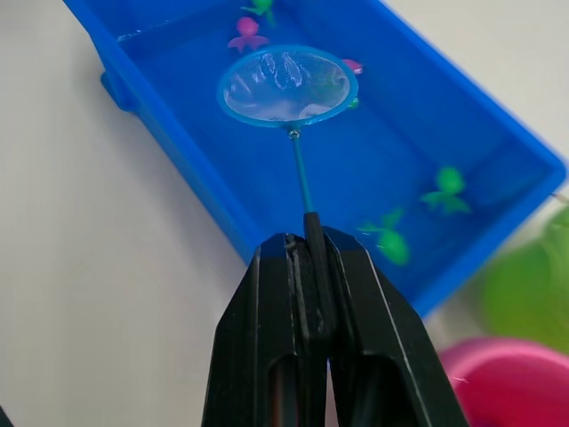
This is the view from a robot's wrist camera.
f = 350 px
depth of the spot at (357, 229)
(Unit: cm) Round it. 24 cm or so.
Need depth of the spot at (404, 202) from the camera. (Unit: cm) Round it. Approximately 26 cm.
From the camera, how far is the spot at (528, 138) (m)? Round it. About 0.22 m.
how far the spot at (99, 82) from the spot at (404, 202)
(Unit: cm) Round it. It's about 26 cm.
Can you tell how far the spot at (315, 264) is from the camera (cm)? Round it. It's roughly 7 cm from the lens.
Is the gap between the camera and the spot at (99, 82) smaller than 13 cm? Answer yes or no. no
